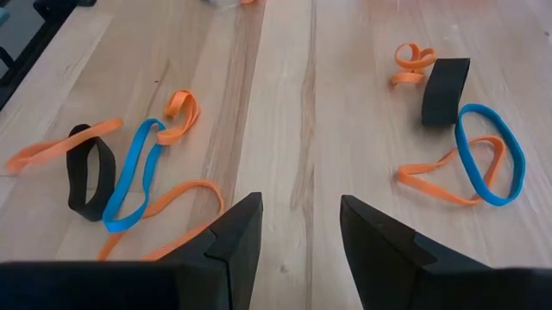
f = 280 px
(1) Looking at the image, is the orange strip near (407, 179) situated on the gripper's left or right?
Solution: right
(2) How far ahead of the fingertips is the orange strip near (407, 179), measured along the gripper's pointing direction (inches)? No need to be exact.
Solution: 2 inches
